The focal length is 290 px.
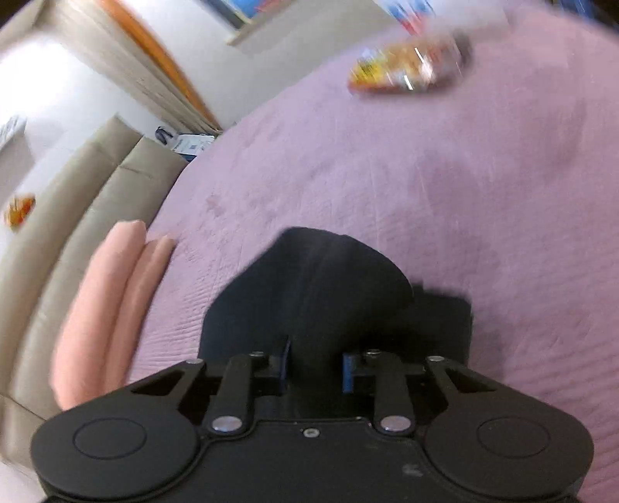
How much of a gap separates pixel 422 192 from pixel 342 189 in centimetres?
13.1

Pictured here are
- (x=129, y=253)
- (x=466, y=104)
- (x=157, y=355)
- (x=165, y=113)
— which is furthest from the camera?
(x=165, y=113)

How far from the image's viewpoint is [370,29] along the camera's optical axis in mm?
1180

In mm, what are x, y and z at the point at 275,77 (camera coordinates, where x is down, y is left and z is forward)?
(-1225, 239, 1533)

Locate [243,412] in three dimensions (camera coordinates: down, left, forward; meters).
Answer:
(0.034, 0.017, 0.061)

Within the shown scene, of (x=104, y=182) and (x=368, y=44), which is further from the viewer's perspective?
(x=104, y=182)

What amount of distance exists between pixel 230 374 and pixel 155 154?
1.728 m

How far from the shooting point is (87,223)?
3.423 ft

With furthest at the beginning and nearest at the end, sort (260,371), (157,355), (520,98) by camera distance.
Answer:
(157,355), (520,98), (260,371)

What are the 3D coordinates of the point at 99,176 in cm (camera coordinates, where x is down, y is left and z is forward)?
(-48.6, 111.5, 113.9)

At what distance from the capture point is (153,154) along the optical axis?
54.43 inches

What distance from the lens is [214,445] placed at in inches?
1.94

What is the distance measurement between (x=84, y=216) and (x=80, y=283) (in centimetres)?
34.7

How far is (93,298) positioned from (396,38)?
1.156 m

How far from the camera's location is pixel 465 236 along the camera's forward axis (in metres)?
0.239

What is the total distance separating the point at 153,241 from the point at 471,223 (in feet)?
2.709

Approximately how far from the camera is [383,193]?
337mm

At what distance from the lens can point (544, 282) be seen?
0.170 meters

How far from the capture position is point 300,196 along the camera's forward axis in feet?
1.505

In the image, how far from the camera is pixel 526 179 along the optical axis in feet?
0.708

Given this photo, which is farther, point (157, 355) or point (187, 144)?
point (187, 144)

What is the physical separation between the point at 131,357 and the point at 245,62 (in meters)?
1.767

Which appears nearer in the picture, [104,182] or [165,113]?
[104,182]
